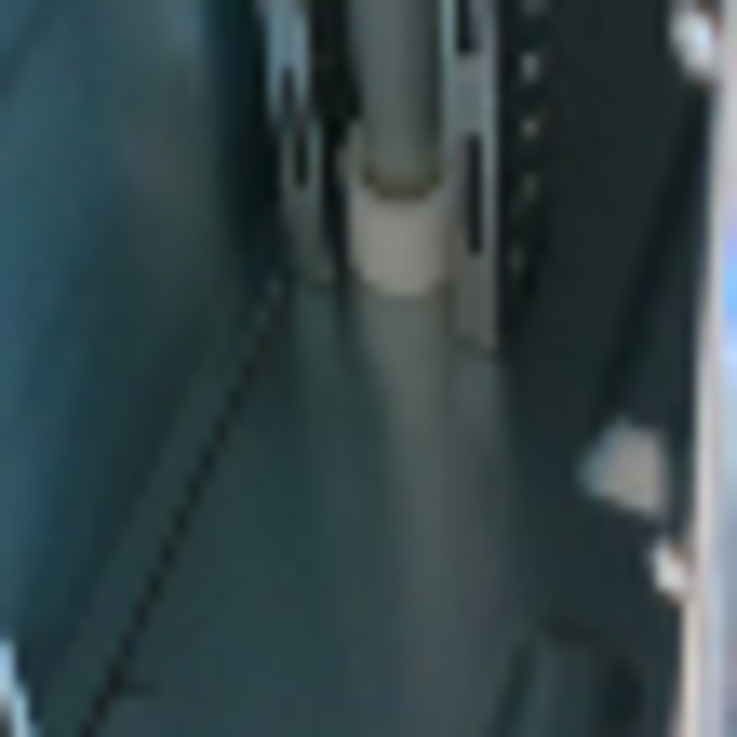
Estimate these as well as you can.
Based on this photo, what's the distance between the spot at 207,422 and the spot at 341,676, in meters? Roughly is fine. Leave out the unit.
0.03
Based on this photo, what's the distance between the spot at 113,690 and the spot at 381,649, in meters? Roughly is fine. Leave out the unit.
0.03
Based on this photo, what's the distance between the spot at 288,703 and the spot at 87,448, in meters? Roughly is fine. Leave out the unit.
0.03
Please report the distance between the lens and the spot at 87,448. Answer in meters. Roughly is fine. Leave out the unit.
0.19
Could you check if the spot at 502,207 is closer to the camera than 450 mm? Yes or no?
yes
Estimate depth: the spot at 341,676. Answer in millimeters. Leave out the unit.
192
